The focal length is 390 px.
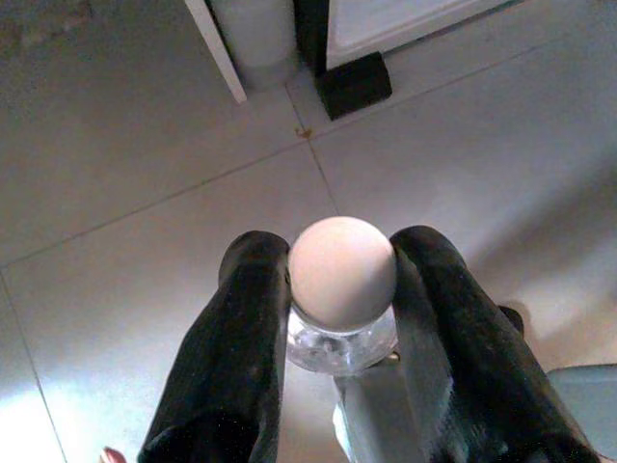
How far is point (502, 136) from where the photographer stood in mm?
672

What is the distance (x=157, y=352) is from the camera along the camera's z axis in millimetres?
653

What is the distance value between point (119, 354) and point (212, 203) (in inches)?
11.61

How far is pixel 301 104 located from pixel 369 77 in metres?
0.123

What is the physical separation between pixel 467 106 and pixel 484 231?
0.709 ft

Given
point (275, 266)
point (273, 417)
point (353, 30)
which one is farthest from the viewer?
point (353, 30)

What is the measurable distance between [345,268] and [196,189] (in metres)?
0.626

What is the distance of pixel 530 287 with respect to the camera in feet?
2.132

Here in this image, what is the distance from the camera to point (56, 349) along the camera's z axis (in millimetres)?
662

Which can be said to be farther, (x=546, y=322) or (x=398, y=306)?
(x=546, y=322)

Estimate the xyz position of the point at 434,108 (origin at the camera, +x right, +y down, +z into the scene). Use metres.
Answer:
(0.210, -0.210, 0.676)

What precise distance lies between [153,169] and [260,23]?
12.11 inches

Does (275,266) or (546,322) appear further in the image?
(546,322)

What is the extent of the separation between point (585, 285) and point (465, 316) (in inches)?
28.59

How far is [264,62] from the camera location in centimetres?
62.3

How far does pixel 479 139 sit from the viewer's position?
0.672 metres

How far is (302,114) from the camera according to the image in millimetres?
683

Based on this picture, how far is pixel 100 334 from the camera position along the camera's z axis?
66.1 cm

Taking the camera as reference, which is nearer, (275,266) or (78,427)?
(275,266)

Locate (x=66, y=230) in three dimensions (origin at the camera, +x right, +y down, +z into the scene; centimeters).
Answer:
(-42.3, -0.2, 68.1)

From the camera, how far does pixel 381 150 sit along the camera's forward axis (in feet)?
2.212

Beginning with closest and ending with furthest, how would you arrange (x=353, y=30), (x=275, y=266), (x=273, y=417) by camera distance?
(x=273, y=417), (x=275, y=266), (x=353, y=30)

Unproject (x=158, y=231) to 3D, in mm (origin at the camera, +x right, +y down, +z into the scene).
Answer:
(-259, 0, 673)
